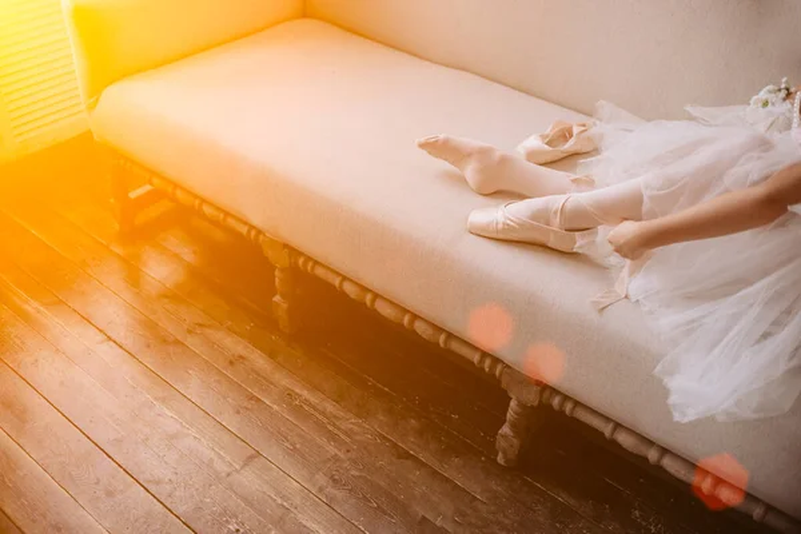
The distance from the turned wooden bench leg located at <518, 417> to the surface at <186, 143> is 87 centimetres.
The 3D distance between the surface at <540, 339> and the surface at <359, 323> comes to 61 centimetres.
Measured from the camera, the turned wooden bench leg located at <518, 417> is 199 centimetres away.
